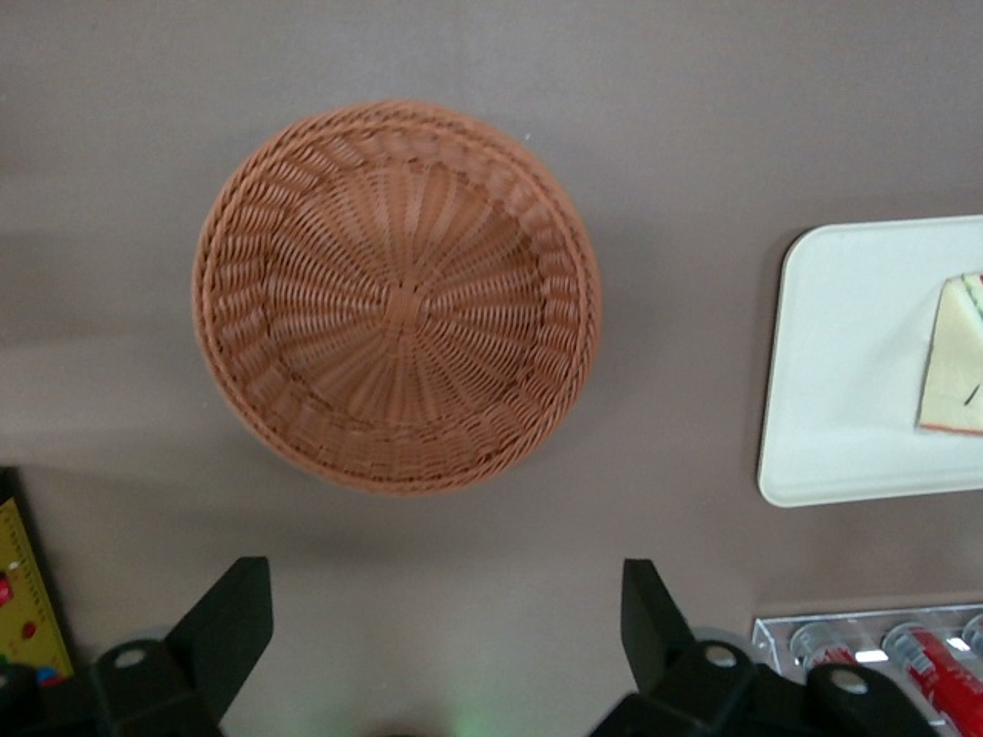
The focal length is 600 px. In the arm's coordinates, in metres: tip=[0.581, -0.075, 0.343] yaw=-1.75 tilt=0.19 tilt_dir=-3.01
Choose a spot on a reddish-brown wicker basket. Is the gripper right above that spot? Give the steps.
Reddish-brown wicker basket: at (397, 290)
Going straight down, the gripper lands at: (453, 303)
Gap right in the image ≈ -0.044 m
Gap up in the image ≈ 0.010 m
Image right, in the arm's axes = (cos(yaw), sin(yaw)) = (cos(-1.75), sin(-1.75)) = (-0.178, -0.984)
Image up, in the arm's axes = (-sin(yaw), cos(yaw)) = (0.984, -0.178)
Move = gap right × image right + gap up × image up = -0.044 × (-0.178, -0.984) + 0.010 × (0.984, -0.178) = (0.018, 0.042) m
Goal = tip + move = (0.581, -0.075) + (0.018, 0.042) = (0.599, -0.033) m
Distance to move = √(0.018² + 0.042²) = 0.046 m
Lined up (within 0.02 m)? 0.046 ≥ 0.02, so no
